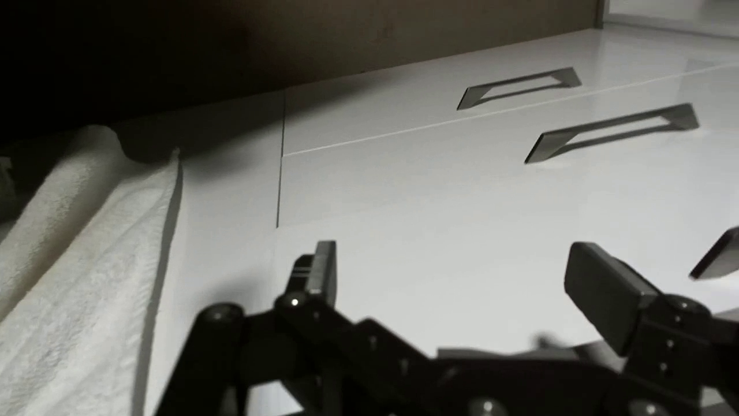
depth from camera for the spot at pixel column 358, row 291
about 31.4 cm
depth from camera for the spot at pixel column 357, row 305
about 30.0 cm
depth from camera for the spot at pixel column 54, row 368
about 29.1 cm
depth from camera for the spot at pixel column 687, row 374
about 8.4 cm
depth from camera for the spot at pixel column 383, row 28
about 86.1 cm
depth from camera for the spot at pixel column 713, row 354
about 11.2 cm
